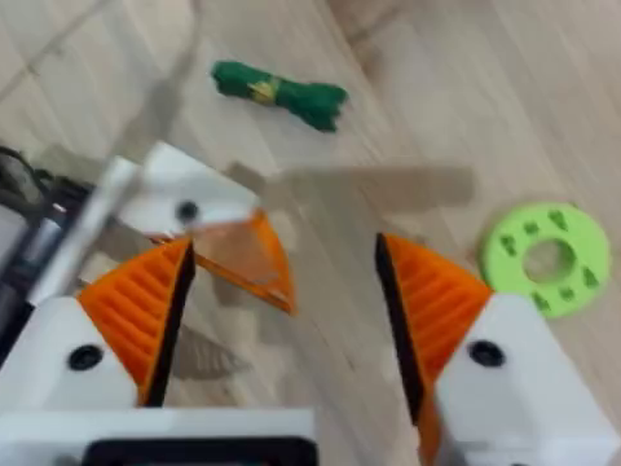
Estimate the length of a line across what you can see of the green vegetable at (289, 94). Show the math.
Physical span ≈ 10.0 cm
Edges: (210, 67), (340, 112)
Span in pixels = √((340 - 210)² + (112 - 67)²) = 138 px
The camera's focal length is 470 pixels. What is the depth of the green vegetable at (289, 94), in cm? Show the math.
Distance from the camera = focal length · physical span / span in pixels = 470 · 10.0 / 138 = 34.1 cm
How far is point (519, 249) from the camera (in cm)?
34.6
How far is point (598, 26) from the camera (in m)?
0.348
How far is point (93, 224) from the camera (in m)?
0.196
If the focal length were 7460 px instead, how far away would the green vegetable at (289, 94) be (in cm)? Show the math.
Distance from the camera = focal length · physical span / span in pixels = 7460 · 10.0 / 138 = 540.6 cm
